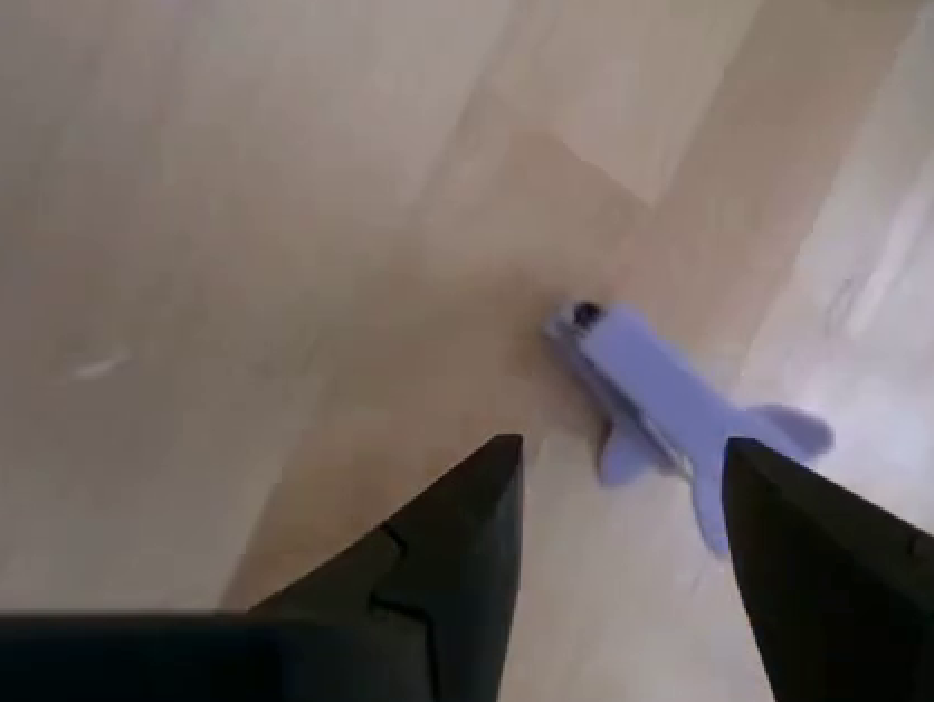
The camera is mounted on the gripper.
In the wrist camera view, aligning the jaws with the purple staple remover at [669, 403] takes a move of 0.3 inches to the right and 0.0 inches up.
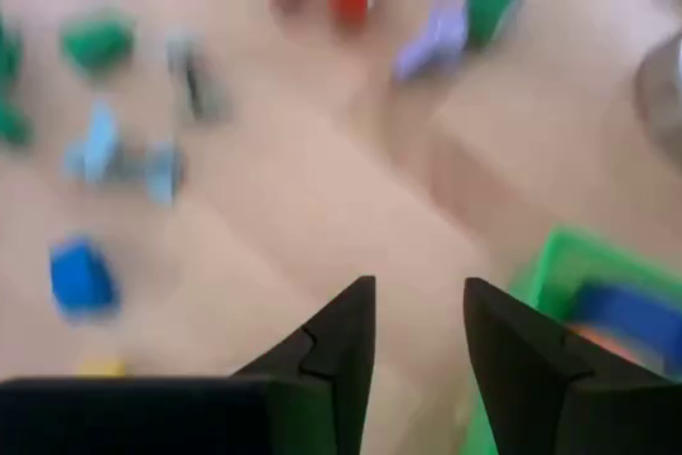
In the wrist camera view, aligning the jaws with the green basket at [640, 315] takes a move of 4.5 inches to the right and 2.1 inches down.
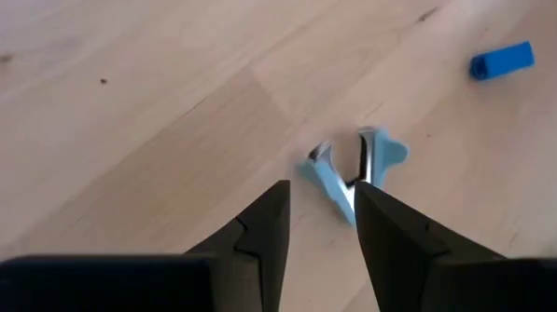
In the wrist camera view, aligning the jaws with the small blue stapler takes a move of 4.9 inches to the right and 1.5 inches up.
